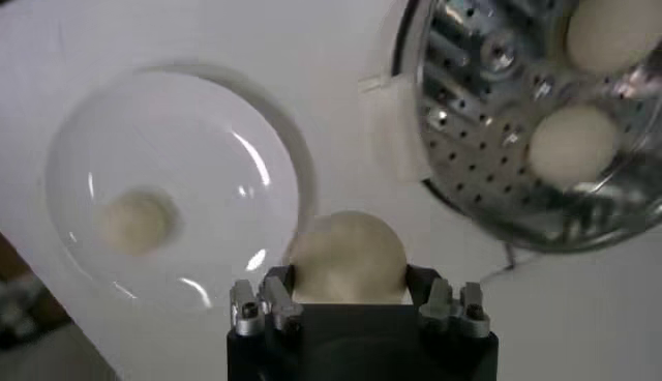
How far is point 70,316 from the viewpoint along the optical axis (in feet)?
1.592

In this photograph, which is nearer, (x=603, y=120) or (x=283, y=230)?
(x=603, y=120)

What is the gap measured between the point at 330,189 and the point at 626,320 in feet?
2.018

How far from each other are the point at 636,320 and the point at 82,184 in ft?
3.109

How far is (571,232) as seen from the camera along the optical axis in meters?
0.330

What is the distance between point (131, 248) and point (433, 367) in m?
0.454

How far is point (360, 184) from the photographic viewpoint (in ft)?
1.594

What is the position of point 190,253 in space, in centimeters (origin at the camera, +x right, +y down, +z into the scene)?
(-20.6, 8.7, 48.3)

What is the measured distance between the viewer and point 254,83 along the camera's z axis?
1.423ft

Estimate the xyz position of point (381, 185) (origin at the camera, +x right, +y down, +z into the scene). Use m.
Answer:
(0.067, -0.009, 0.489)

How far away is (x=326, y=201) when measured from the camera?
0.487 meters

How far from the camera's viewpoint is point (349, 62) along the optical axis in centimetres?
44.0

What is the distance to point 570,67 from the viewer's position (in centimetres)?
32.0

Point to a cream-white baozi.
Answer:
[349, 257]

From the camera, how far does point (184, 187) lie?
0.458 meters

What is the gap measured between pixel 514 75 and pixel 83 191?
531mm

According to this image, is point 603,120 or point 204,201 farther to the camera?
point 204,201

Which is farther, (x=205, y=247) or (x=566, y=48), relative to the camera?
(x=205, y=247)
